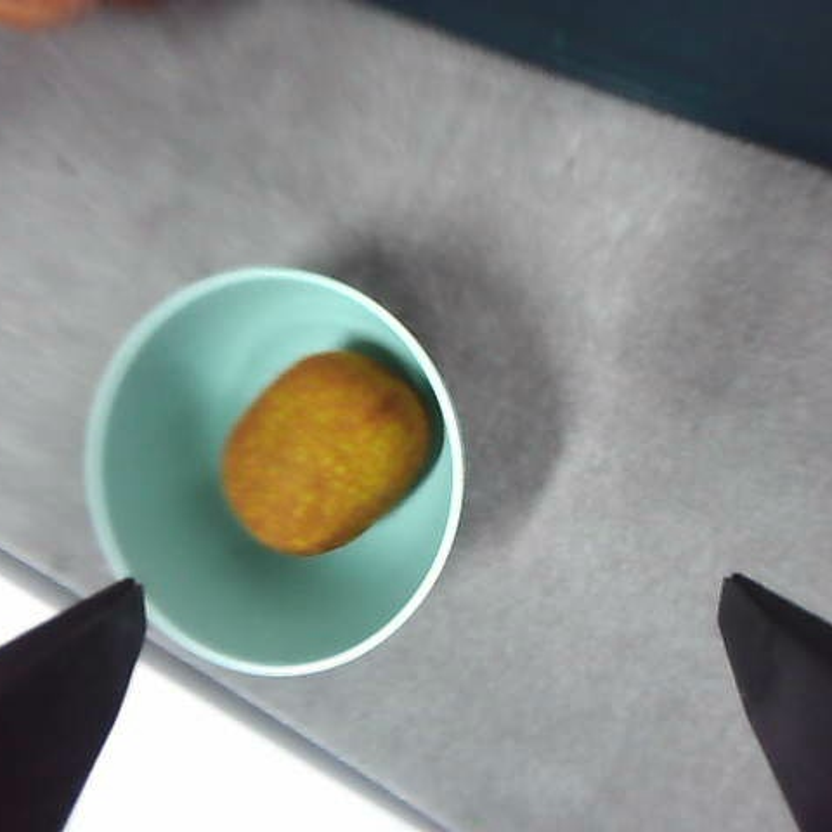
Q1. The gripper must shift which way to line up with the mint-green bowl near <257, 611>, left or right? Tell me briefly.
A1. Confirmed: left.

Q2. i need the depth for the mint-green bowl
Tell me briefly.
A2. Estimated at 9.9 in.

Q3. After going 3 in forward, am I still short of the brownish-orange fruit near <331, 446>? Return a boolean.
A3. True

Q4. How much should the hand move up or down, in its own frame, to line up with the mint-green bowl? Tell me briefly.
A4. Offset is 3.1 in down.

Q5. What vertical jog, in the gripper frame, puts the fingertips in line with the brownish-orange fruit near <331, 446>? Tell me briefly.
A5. Shift 0.9 in down.

